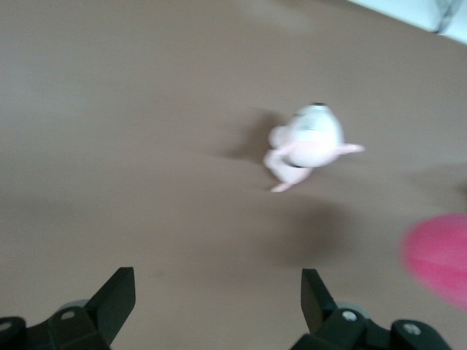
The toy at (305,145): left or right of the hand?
Right
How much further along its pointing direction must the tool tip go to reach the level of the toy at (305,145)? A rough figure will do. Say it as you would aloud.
Thirty-two centimetres
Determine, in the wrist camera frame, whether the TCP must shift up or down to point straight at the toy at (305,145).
Up
